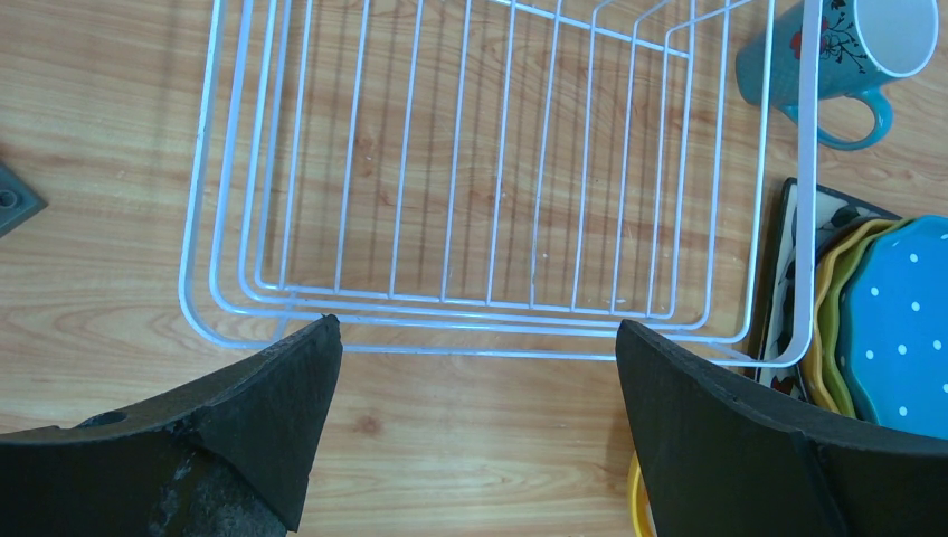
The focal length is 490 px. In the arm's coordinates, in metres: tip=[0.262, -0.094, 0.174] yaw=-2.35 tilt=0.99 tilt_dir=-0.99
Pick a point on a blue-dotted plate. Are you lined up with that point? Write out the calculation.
Blue-dotted plate: pixel (893, 301)
Where the gripper would land if lowered straight down: (409, 317)
Offset right in the image: about 0.366 m
Offset up in the image: about 0.015 m
Image right, in the arm's axes = (cos(yaw), sin(yaw)) = (cos(-2.35), sin(-2.35)) = (-0.703, -0.711)
Image up, in the arm's axes = (-sin(yaw), cos(yaw)) = (0.711, -0.703)
Move = offset right * image right + offset up * image up = 0.366 * (-0.703, -0.711) + 0.015 * (0.711, -0.703) = (-0.247, -0.271) m
Target = tip + move = (0.262, -0.094) + (-0.247, -0.271) = (0.015, -0.365) m
Length of the move = sqrt((-0.247)^2 + (-0.271)^2) = 0.367 m
Lined up (within 0.02 m)? 0.367 >= 0.02, so no
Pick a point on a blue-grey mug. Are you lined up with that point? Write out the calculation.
Blue-grey mug: pixel (880, 33)
Where the gripper would land if lowered straight down: (409, 317)
Offset right in the image: about 0.320 m
Offset up in the image: about 0.204 m
Image right, in the arm's axes = (cos(yaw), sin(yaw)) = (cos(-2.35), sin(-2.35)) = (-0.703, -0.711)
Image up, in the arm's axes = (-sin(yaw), cos(yaw)) = (0.711, -0.703)
Move = offset right * image right + offset up * image up = 0.320 * (-0.703, -0.711) + 0.204 * (0.711, -0.703) = (-0.080, -0.371) m
Target = tip + move = (0.262, -0.094) + (-0.080, -0.371) = (0.182, -0.465) m
Length of the move = sqrt((-0.080)^2 + (-0.371)^2) = 0.380 m
Lined up (within 0.02 m)? 0.380 >= 0.02, so no
